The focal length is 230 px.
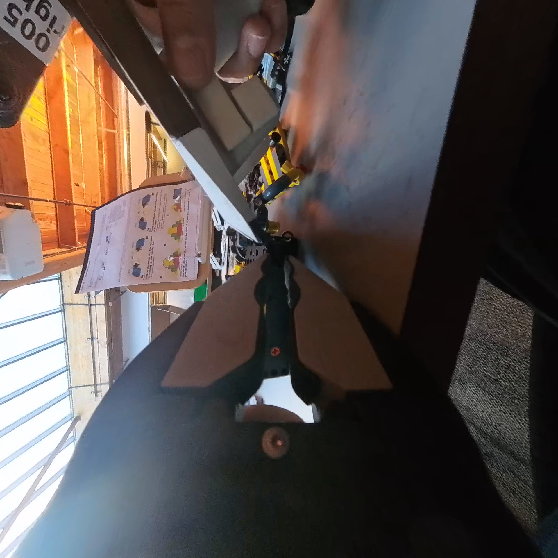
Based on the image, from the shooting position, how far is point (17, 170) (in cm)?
337.7

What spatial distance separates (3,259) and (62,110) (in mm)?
3600

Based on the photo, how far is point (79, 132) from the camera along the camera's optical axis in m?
4.966

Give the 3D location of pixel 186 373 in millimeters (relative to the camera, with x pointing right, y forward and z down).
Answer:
(-27, 68, 27)

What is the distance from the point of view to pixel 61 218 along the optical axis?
4.590 meters

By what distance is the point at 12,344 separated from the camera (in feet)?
16.192

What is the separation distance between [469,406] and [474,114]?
895mm

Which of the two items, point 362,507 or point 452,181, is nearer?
point 362,507

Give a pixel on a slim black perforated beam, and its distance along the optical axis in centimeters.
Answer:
[273, 347], 17.0 centimeters

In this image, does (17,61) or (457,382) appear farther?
(457,382)

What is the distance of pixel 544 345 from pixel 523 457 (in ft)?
2.069

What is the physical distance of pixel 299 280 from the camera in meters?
0.107

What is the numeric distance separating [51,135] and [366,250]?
21.225 feet

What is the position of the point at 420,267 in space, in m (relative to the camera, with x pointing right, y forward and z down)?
(0.047, 0.078, -0.004)

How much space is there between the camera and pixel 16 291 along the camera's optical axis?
499.2 centimetres

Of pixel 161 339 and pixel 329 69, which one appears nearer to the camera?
pixel 161 339

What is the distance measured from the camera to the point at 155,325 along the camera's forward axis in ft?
2.342

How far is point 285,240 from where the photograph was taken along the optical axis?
163 mm
